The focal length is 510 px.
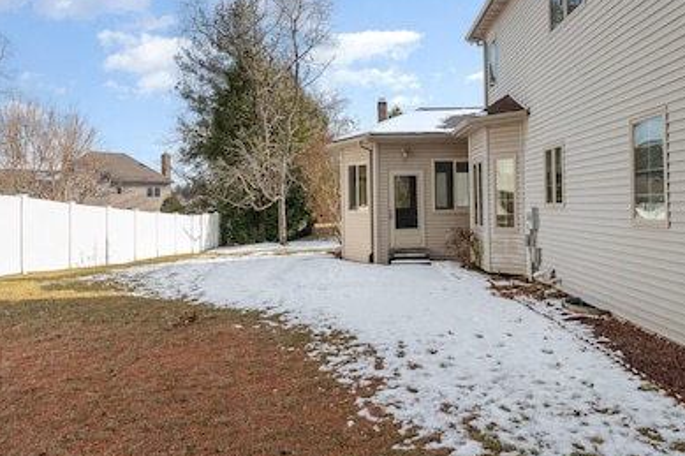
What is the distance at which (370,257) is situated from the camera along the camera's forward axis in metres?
13.6

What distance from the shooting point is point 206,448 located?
3474 mm

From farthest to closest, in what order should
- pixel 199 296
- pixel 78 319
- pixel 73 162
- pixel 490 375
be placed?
pixel 73 162
pixel 199 296
pixel 78 319
pixel 490 375

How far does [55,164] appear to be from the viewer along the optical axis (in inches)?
1113

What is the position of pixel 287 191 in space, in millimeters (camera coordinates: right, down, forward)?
(-2526, -1811, 24661)

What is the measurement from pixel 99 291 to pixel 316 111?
16.9m

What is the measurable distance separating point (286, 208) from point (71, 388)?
68.4 feet

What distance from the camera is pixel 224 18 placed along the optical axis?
78.8ft

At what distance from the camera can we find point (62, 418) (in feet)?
13.3

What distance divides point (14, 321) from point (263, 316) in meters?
3.38

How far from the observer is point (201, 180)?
26176mm

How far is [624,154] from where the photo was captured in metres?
6.19

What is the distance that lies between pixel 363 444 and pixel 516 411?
125cm

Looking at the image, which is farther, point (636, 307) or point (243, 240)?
point (243, 240)

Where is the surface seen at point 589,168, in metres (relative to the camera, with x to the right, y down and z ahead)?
(3.71, -0.90, 7.29)

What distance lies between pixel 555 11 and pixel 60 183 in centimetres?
2718

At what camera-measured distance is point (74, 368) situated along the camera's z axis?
5.29 m

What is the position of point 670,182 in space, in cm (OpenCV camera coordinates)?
(356, -50, 520)

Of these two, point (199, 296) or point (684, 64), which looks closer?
point (684, 64)

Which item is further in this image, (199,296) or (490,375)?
(199,296)

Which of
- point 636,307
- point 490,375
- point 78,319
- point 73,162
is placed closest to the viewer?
point 490,375

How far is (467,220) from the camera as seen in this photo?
13.1 m

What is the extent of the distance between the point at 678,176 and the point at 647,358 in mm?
1913
